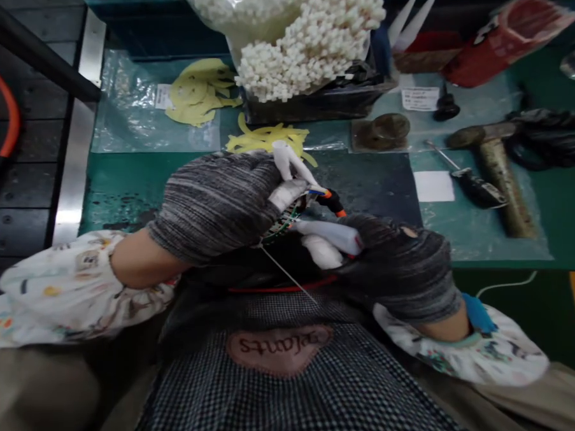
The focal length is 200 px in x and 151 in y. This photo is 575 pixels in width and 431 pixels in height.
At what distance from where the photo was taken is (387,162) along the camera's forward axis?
13.04 inches

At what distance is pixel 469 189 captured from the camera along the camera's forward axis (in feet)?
1.098

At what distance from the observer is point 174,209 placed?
0.131 meters

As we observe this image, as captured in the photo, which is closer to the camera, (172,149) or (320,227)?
(320,227)

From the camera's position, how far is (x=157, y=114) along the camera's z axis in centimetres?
29.3

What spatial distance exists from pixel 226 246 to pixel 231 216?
34mm

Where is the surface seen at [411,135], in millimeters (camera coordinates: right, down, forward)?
(186, -163, 345)

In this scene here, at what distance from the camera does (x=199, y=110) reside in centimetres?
29.9

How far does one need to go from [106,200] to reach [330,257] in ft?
1.118

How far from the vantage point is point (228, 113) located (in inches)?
12.14

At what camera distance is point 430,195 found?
332 mm

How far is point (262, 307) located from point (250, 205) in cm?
28.0

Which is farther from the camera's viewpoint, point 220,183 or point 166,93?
point 166,93

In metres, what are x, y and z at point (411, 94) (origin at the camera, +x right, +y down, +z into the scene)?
(0.186, -0.249, 0.346)

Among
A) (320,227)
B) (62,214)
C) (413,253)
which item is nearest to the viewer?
(413,253)

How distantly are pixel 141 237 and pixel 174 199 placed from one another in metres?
0.051

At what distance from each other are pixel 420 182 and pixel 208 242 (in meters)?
0.330

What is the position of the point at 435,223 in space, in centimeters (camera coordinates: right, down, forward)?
(20.8, 1.5, 33.0)

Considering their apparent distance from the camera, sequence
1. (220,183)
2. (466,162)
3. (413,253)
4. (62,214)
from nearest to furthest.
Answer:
(220,183) → (413,253) → (62,214) → (466,162)

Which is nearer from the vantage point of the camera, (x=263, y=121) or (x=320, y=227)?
(x=320, y=227)

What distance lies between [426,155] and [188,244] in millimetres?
379

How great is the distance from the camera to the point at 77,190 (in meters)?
0.266

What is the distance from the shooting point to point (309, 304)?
334 mm
